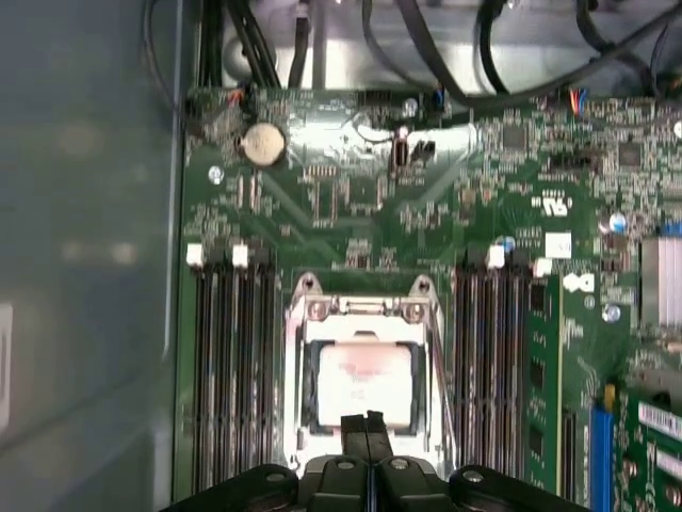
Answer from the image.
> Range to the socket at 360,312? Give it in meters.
0.200 meters.
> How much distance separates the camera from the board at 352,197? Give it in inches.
8.1 inches.
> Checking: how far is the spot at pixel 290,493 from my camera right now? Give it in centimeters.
9.8 centimeters.
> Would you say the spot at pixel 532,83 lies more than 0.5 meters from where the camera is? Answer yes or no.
No.
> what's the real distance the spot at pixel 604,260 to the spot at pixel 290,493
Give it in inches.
7.3 inches.
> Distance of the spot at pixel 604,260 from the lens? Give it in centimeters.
20.5 centimeters.
